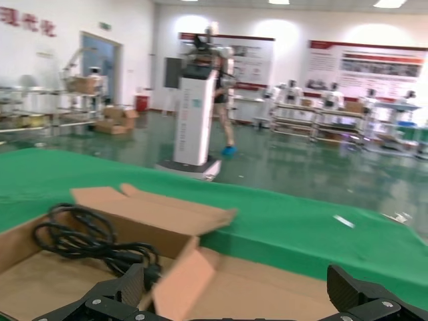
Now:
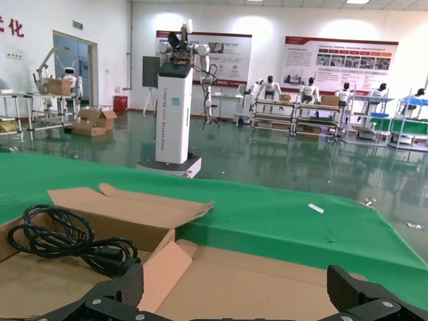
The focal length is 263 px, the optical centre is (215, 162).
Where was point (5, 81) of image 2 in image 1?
[34, 79]
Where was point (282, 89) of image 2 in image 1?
[304, 94]
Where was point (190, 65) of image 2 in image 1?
[212, 67]
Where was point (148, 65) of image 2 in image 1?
[171, 67]
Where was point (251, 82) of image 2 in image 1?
[272, 86]
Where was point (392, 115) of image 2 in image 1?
[420, 124]
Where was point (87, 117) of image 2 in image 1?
[110, 115]
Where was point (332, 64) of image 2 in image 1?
[357, 70]
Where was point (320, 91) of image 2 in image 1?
[344, 97]
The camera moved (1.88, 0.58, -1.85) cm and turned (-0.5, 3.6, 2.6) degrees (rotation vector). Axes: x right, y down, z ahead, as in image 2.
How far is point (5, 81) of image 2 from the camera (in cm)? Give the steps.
Same point in image 1: (34, 79)
Lens distortion: small
Corrected for the turn = (34, 79) rotated by (0.5, -3.6, -2.6) degrees = (4, 82)
Parallax in x = 4 - 5 = -1 px, too small to triangulate
Depth by eye: about 445.4 cm
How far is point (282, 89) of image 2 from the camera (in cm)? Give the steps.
Same point in image 1: (304, 94)
Lens distortion: small
Corrected for the turn = (304, 94) rotated by (0.5, -3.6, -2.6) degrees = (283, 89)
Parallax in x = 283 - 282 = 1 px, too small to triangulate
Depth by eye: about 625.4 cm
